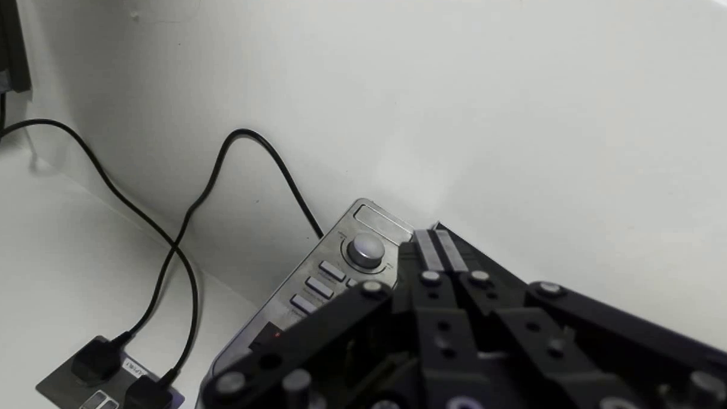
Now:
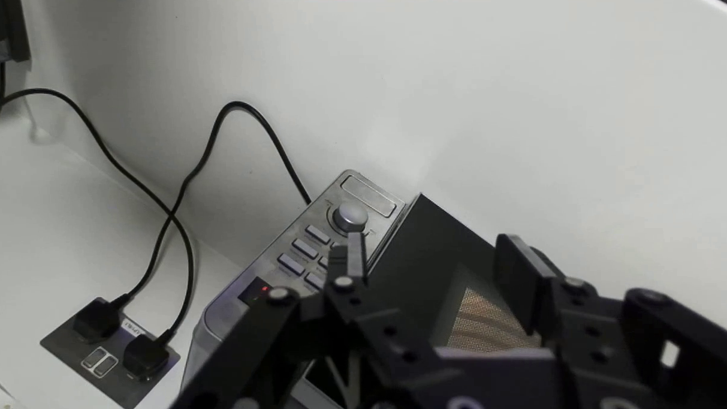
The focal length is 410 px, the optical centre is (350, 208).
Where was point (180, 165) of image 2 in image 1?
[184, 195]
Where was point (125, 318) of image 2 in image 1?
[126, 357]
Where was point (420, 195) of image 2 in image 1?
[438, 224]
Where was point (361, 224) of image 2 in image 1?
[377, 258]
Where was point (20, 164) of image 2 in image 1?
[19, 196]
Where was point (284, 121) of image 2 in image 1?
[292, 148]
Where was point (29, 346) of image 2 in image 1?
[25, 392]
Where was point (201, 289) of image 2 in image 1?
[205, 325]
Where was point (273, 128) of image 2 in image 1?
[281, 156]
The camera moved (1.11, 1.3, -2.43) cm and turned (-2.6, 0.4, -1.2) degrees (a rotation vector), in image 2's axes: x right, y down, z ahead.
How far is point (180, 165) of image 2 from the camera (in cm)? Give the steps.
In image 1: (184, 195)
Lens distortion: small
Corrected for the turn = (184, 195) rotated by (2.6, -0.4, 1.2) degrees = (181, 173)
Shift in y = 173 - 165 = 8 px, too small to triangulate
Estimated depth ~ 60.8 cm
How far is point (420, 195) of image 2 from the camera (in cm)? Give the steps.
In image 1: (438, 224)
Lens distortion: small
Corrected for the turn = (438, 224) rotated by (2.6, -0.4, 1.2) degrees = (435, 207)
Shift in x = 435 - 420 = 15 px
Pixels from centre = 435 - 350 = 85 px
Depth = (focal length * move right - pixels from centre * move ahead) / shift = (410 * 1.11 - 85 * (-2.43)) / 15 = (455.1 - (-206.55)) / 15 = 661.65 / 15 = 44.1 cm
